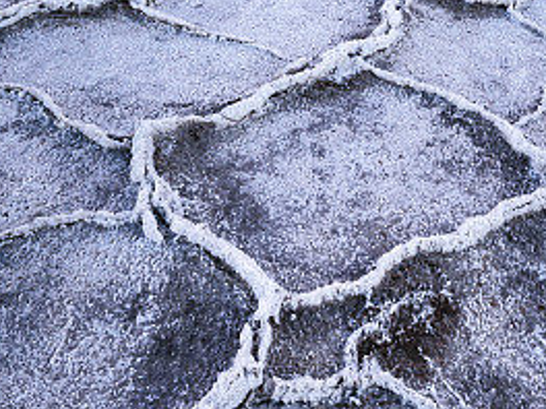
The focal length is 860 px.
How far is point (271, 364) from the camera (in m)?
2.441
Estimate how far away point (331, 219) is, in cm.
253.1
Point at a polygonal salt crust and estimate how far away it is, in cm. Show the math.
Position in the image: (340, 178)
Edges: (174, 186), (526, 162)
Size in the image = √((526 - 174)² + (186 - 162)²) = 353 px
Real size ≈ 105.0 cm
Depth = focal length × real size / size in the image = 860 × 105.0 / 353 = 255.8 cm
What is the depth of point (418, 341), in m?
2.453
